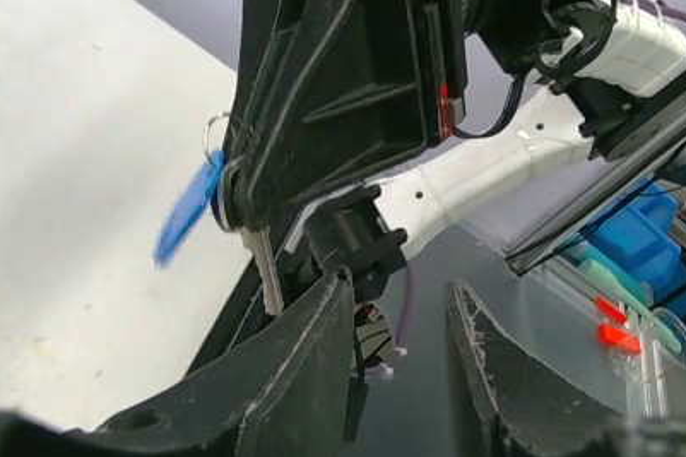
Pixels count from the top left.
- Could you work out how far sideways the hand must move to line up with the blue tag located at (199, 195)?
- 2.2 in to the left
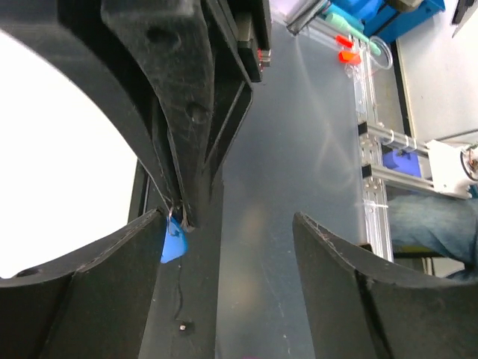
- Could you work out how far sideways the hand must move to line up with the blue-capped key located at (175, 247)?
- 1.1 in to the left
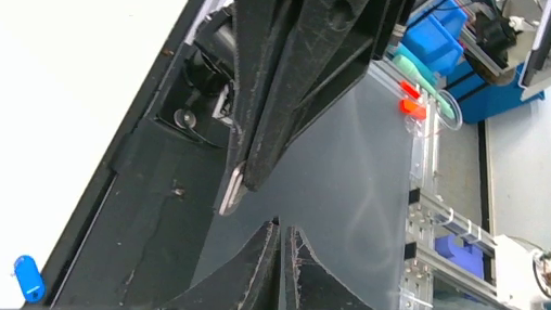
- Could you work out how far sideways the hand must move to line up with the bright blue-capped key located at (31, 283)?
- 10.2 in to the left
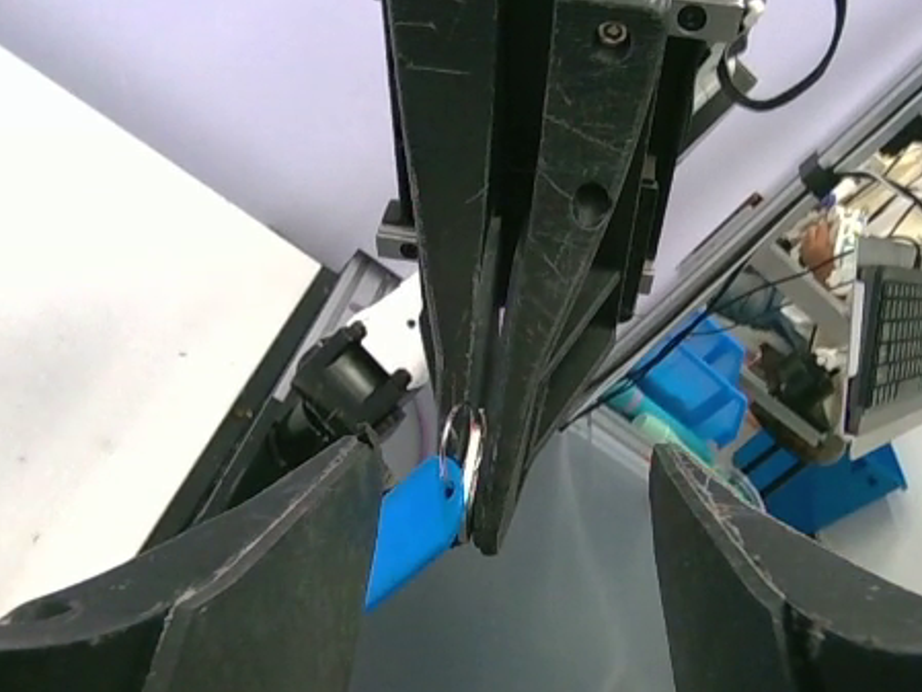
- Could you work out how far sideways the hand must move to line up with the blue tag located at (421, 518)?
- 0.8 in to the left
